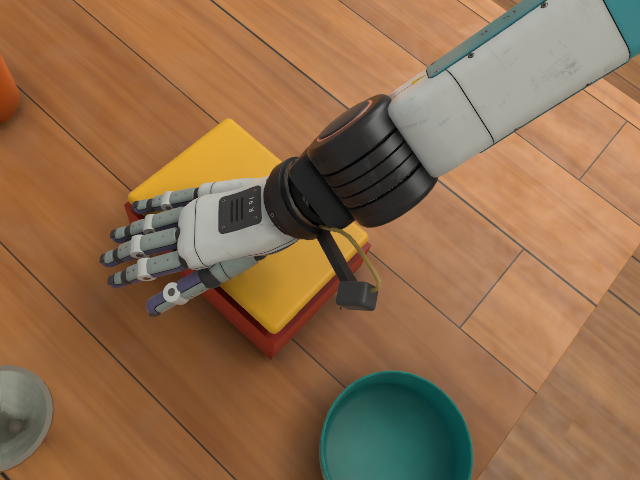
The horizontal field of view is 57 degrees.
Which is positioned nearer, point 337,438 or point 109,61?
point 337,438

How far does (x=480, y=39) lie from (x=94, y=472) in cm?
46.8

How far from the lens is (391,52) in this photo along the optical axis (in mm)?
777

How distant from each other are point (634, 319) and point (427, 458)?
1.235 metres

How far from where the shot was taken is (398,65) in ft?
2.523

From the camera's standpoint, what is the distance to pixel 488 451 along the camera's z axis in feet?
1.880

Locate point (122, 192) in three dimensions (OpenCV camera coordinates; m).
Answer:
(-0.213, -0.051, 0.640)

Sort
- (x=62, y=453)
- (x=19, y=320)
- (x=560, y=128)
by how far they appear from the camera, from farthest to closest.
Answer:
1. (x=560, y=128)
2. (x=19, y=320)
3. (x=62, y=453)

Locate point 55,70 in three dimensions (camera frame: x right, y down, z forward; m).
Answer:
(-0.310, -0.199, 0.697)

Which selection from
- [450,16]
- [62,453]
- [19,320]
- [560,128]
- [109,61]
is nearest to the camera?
[62,453]

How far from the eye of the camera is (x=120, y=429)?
539 mm

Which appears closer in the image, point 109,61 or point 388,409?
point 388,409

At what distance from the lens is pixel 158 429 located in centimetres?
54.3

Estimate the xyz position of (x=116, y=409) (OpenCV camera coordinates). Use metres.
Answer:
(-0.187, 0.156, 0.546)

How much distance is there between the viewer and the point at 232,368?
57.5cm

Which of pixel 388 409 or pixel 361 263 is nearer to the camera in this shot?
pixel 388 409

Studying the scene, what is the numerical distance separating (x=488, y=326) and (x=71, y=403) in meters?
0.418

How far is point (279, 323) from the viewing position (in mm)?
522

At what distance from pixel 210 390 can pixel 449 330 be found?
251 mm

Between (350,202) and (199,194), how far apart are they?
15.9 cm

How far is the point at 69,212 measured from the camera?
24.51 inches

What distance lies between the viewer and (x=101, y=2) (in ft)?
2.460
